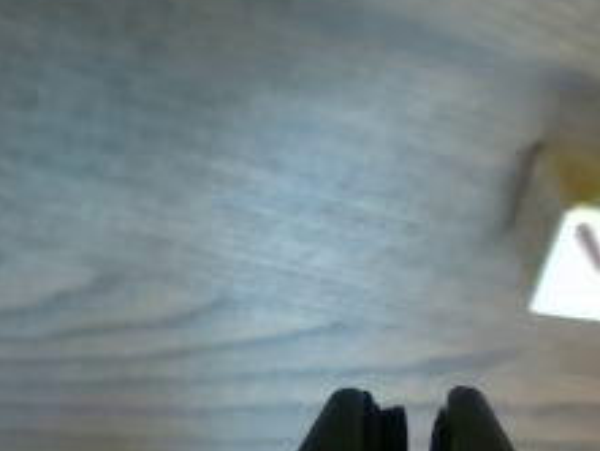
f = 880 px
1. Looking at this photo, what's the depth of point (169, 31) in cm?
20.2
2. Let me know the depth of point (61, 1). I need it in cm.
19.8
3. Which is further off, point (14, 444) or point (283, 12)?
point (14, 444)
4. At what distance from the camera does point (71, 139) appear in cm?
21.8
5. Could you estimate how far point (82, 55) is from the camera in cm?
20.6
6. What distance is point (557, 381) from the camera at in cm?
26.9
